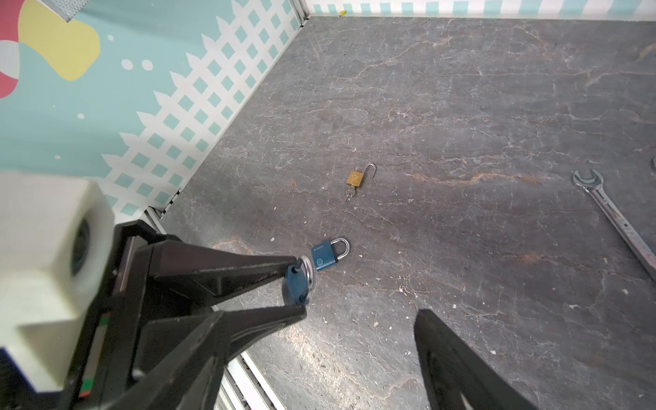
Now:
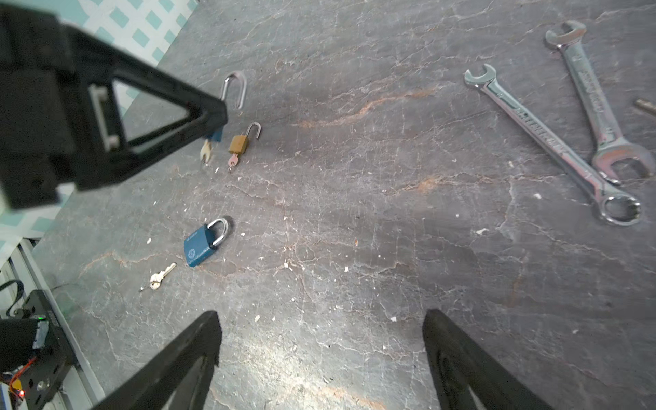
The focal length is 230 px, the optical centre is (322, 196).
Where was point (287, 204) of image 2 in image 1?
[401, 241]
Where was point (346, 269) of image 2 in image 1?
[454, 306]
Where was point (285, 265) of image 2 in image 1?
[400, 290]
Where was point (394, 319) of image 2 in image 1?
[493, 352]
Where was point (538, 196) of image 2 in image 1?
[626, 291]
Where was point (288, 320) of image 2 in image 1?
[403, 332]
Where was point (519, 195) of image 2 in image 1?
[609, 287]
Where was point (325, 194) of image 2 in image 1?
[436, 242]
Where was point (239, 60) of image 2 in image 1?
[351, 98]
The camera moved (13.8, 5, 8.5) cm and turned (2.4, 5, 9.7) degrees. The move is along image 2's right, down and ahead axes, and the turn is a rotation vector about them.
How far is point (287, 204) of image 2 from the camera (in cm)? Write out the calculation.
Match in image 1: (401, 241)
Lens distortion: small
Corrected for the turn = (401, 241) rotated by (-2.4, -5, -9.7) degrees = (387, 238)
Parallax in x = 387 - 287 = 100 px
Pixels from centre = 387 - 322 = 65 px
Depth = (focal length * move right - pixels from centre * move ahead) / parallax = (230 * 13.8 - 65 * 8.5) / 100 = (3174 - 552.5) / 100 = 2621.5 / 100 = 26.2 cm
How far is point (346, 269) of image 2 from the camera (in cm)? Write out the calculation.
Match in image 1: (454, 306)
Lens distortion: small
Corrected for the turn = (454, 306) rotated by (-2.4, -5, -9.7) degrees = (447, 291)
Parallax in x = 447 - 346 = 101 px
Pixels from centre = 447 - 322 = 125 px
Depth = (focal length * move right - pixels from centre * move ahead) / parallax = (230 * 13.8 - 125 * 8.5) / 101 = (3174 - 1062.5) / 101 = 2111.5 / 101 = 20.9 cm
